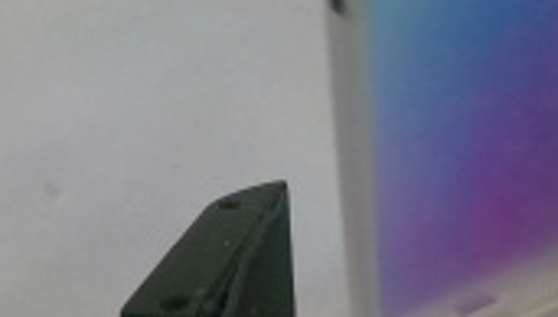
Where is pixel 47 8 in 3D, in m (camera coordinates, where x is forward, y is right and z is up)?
(0.254, -0.073, 0.048)

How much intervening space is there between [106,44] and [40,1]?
24mm

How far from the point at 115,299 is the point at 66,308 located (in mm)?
13

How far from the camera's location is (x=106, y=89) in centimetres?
24.3

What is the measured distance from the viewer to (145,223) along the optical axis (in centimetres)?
22.2

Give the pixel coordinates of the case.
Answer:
(497,93)

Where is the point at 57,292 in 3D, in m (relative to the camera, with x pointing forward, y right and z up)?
(0.206, -0.059, -0.037)

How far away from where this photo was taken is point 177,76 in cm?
25.2

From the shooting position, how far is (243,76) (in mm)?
259

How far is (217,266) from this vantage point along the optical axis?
82mm

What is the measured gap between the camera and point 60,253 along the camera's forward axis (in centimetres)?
21.1

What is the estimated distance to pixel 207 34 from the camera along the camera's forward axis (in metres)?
0.265

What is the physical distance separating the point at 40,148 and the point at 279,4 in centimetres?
10.4

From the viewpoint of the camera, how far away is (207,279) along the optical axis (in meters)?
0.079
